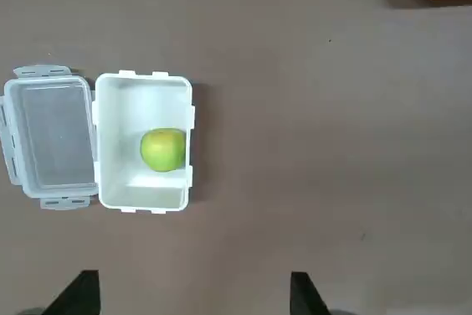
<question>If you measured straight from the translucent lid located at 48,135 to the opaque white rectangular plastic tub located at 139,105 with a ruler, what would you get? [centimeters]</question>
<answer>Approximately 18.6 centimeters.</answer>
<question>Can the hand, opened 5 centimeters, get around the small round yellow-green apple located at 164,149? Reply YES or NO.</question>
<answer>NO</answer>
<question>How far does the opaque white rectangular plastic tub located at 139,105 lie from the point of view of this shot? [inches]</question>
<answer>Roughly 23.9 inches.</answer>
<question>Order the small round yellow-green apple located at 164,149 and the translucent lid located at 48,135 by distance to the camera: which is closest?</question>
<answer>The small round yellow-green apple is closer to the camera.</answer>
